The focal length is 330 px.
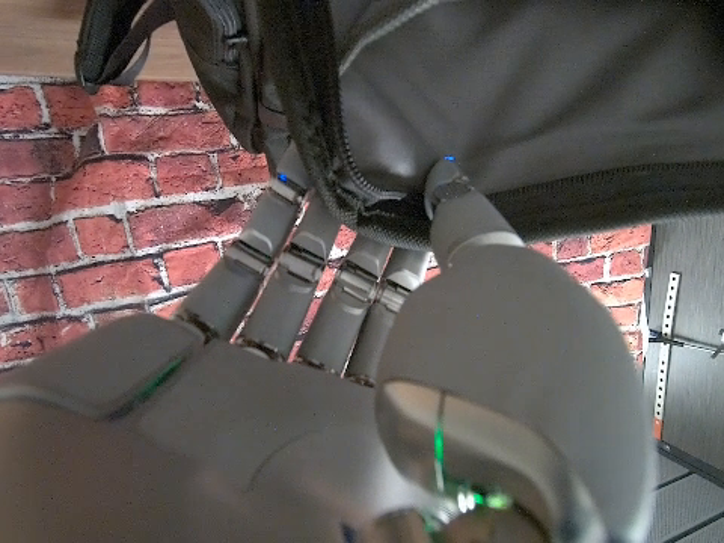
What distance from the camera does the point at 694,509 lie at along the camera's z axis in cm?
155.7

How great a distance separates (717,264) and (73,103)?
7.951ft

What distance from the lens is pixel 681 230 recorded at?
1.752 m

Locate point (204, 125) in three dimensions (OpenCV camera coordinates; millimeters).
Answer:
(-269, -228, 575)

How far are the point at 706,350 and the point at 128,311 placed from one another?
7.869 feet

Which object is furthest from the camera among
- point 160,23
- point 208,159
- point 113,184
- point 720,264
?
point 720,264

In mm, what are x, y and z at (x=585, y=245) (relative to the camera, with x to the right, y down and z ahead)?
(582, -62, 886)

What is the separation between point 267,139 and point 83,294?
0.492 metres

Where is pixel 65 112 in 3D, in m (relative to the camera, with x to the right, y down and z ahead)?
(-0.478, -0.236, 0.540)

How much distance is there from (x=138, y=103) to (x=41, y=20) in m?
0.159

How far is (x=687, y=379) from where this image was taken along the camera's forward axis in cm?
176.7

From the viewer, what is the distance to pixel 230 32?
0.189 meters

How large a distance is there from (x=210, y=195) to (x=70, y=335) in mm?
323

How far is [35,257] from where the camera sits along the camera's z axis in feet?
1.806

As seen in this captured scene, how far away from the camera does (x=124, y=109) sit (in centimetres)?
52.3

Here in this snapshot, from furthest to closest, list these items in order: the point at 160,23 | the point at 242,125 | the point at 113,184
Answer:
the point at 113,184
the point at 160,23
the point at 242,125

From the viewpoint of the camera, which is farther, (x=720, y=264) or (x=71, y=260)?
(x=720, y=264)

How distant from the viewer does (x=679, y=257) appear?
176.5 centimetres

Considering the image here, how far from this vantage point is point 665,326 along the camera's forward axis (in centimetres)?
184.4

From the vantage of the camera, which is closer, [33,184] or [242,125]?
[242,125]

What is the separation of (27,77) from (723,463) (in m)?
2.805

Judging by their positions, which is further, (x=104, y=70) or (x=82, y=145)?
(x=82, y=145)

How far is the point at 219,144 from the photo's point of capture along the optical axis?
58.5 cm
